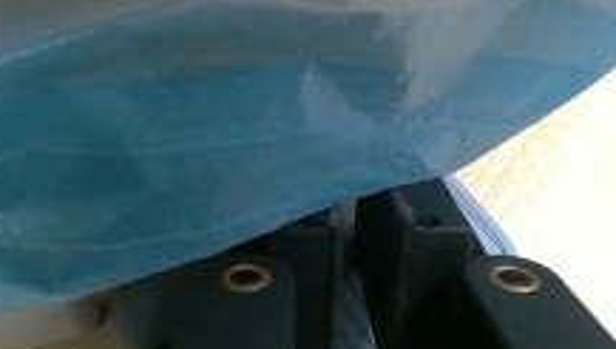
How much farther off is point (x=600, y=174) than point (x=310, y=270) (cm)?
6.2 cm
How much farther off is point (x=512, y=217) than point (x=313, y=248) (cm)?
5.3 cm
How much farther off is point (x=100, y=310) than point (x=583, y=339) (cm)?
3.3 cm
